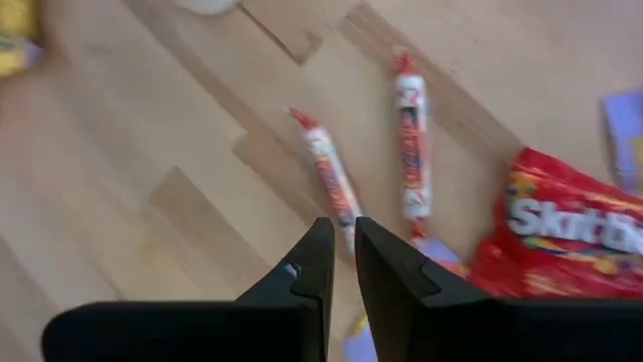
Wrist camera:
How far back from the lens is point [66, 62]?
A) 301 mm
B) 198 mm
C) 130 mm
B)
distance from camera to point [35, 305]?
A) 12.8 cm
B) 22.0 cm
B)
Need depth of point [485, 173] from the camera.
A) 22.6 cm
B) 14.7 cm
B)
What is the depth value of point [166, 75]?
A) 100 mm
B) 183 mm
B)
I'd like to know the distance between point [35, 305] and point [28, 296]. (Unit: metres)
0.008 m
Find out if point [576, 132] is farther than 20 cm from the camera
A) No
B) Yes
A)
